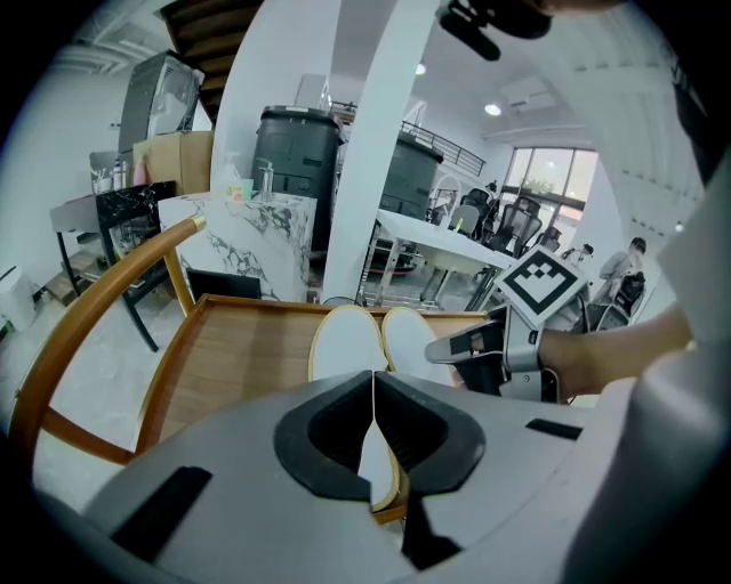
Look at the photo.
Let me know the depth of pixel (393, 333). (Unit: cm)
Around 28.2 cm.
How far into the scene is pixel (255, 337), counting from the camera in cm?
Around 22.0 cm.
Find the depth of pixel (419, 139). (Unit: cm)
Around 84.4 cm.
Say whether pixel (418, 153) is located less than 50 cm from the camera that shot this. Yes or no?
No.
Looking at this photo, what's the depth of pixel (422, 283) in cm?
Around 149.6 cm.
